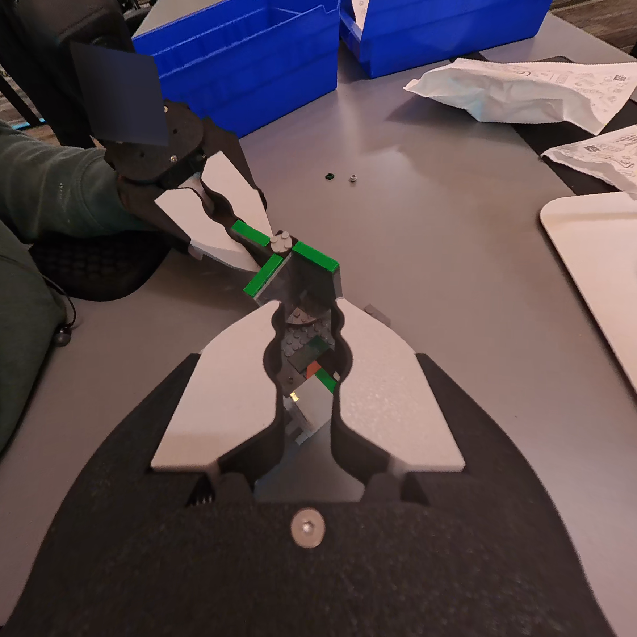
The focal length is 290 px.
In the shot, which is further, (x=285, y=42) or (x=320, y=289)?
(x=285, y=42)

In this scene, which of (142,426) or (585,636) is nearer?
(585,636)

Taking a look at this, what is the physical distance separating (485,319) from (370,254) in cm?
11.5

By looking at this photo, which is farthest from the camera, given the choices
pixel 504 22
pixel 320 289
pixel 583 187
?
pixel 504 22

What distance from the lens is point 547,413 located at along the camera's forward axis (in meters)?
0.20

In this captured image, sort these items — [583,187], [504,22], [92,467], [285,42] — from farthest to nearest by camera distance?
1. [504,22]
2. [285,42]
3. [583,187]
4. [92,467]

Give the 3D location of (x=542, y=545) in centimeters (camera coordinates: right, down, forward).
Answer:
(3.9, 3.9, 5.2)

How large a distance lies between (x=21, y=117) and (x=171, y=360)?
12.793 feet

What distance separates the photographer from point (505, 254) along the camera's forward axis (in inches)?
10.48

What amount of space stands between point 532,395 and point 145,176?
31.1cm

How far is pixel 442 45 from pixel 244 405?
2.060 feet

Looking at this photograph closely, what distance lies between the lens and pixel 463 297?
9.76 inches

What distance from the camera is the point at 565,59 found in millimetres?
429

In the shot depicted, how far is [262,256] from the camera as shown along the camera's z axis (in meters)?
0.21

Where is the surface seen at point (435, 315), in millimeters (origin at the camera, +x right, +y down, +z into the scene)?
(94, -3, 243)

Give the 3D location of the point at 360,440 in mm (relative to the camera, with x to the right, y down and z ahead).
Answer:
(10, 28, 68)

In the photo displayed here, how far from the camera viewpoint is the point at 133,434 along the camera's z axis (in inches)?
2.63

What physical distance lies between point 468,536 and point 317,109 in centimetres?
54.5

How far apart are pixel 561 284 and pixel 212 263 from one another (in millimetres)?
318

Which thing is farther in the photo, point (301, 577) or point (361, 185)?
point (361, 185)

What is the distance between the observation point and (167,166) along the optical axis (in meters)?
0.21

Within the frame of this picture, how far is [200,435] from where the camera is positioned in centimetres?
6.7

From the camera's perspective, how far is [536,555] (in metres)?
0.05
